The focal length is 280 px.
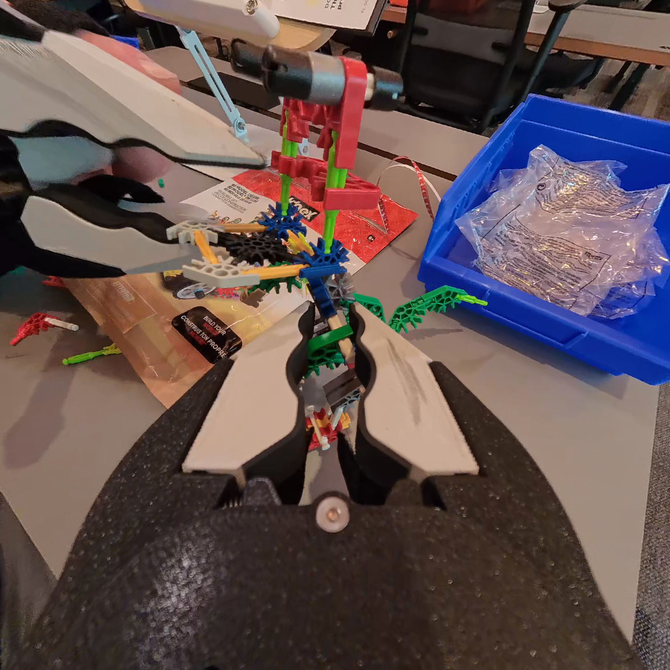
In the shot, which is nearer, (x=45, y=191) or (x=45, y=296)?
(x=45, y=191)

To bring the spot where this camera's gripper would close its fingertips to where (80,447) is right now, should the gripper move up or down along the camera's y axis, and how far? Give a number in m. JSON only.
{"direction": "down", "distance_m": 0.101}

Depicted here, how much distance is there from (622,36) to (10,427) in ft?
6.498

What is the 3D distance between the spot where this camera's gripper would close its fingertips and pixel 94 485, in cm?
21.9

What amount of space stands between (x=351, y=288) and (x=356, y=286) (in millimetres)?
167

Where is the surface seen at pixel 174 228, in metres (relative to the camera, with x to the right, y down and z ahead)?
(-0.063, -0.042, 0.111)

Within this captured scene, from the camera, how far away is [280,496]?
198mm

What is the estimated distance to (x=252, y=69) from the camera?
76mm

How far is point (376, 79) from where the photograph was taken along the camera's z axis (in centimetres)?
8.0

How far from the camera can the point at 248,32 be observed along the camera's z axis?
27.9cm

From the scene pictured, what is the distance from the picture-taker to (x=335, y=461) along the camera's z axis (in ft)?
0.699

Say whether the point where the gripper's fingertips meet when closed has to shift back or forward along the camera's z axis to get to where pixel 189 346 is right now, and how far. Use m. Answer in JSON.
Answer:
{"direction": "forward", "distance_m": 0.098}

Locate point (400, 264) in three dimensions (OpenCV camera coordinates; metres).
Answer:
(0.076, -0.083, 0.330)

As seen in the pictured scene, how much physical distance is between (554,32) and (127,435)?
5.361 feet

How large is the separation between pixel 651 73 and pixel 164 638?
5223mm

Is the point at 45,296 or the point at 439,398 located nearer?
the point at 439,398

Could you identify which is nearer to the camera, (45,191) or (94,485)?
(45,191)

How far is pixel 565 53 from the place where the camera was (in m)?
1.811

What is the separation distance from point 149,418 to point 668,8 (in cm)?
446.8

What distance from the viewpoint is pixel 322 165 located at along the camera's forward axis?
0.352 ft

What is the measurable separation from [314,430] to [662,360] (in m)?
0.255

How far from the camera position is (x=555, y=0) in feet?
3.019

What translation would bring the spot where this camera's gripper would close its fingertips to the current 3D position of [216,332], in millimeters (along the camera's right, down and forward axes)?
(-109, 13, 105)

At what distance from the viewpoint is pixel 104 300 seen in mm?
275

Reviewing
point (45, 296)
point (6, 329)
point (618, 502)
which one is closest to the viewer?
point (618, 502)

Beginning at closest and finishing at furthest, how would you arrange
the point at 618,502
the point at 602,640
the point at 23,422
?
the point at 602,640
the point at 618,502
the point at 23,422

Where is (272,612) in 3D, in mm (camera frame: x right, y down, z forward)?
(-9, 40, 41)
